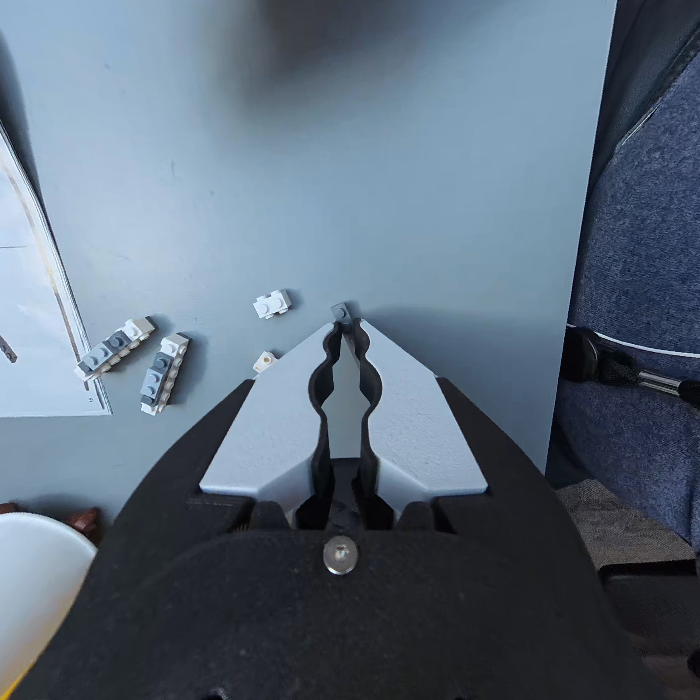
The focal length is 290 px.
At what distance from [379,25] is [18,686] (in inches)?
8.04

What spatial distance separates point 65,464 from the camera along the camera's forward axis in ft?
0.644

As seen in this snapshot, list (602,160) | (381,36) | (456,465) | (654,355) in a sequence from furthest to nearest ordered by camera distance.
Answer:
1. (602,160)
2. (654,355)
3. (381,36)
4. (456,465)

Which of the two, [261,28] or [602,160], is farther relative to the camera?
[602,160]

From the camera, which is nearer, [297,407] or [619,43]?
[297,407]

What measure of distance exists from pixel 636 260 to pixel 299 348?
17.1 cm

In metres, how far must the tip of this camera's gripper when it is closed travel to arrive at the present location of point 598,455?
0.178

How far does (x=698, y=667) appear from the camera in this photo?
129.5 cm

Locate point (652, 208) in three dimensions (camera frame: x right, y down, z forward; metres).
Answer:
(0.147, -0.069, 0.143)

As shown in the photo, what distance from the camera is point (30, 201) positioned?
144 mm

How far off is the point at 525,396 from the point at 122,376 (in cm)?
23.8

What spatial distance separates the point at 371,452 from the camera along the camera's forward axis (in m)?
0.072

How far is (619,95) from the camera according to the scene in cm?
18.0

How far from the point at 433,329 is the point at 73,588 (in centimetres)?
27.2

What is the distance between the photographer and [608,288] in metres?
0.158

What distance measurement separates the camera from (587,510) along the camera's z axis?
3.576 ft

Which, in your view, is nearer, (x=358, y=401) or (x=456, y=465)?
(x=456, y=465)

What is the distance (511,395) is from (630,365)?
0.179 feet

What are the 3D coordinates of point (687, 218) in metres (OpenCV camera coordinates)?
(0.150, -0.058, 0.130)

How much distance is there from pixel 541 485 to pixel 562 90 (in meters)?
0.160

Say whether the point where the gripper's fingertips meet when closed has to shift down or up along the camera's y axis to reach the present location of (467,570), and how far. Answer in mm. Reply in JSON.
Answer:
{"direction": "down", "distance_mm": 51}

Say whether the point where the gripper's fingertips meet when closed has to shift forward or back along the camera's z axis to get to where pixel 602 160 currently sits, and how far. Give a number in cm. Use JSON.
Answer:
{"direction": "forward", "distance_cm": 2.4}

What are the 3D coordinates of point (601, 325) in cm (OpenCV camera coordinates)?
(13.8, -1.3, 16.1)

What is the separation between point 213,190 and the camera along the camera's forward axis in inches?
5.58

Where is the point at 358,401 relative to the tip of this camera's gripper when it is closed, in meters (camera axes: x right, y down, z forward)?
(0.005, 0.045, 0.022)

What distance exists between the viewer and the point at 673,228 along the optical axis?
0.441ft

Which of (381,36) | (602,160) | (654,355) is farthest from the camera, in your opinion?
(602,160)
